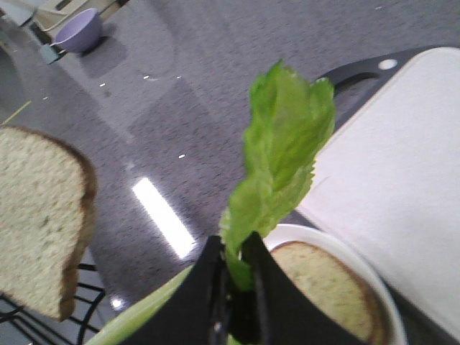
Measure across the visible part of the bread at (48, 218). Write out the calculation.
Actual size: about 13.4 cm
Edge pixels: (48, 136), (48, 315)
Size in the image = 315 - 136 = 179 px
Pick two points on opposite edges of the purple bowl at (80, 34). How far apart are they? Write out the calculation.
Actual size: about 11.3 cm
Edge pixels: (65, 49), (98, 16)
Size in the image = sqrt((98 - 65)^2 + (49 - 16)^2) = 47 px
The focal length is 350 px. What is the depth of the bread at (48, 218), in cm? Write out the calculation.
Depth = focal length * actual size / size in the image = 350 * 13.4 / 179 = 26.2 cm
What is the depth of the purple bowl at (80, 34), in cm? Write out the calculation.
Depth = focal length * actual size / size in the image = 350 * 11.3 / 47 = 84.1 cm
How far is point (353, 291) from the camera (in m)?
0.249
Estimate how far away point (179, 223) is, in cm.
39.8
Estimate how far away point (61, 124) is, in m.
0.696
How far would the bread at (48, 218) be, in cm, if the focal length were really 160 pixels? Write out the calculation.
Depth = focal length * actual size / size in the image = 160 * 13.4 / 179 = 12.0 cm
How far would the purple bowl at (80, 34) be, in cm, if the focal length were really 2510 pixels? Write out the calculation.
Depth = focal length * actual size / size in the image = 2510 * 11.3 / 47 = 603.5 cm
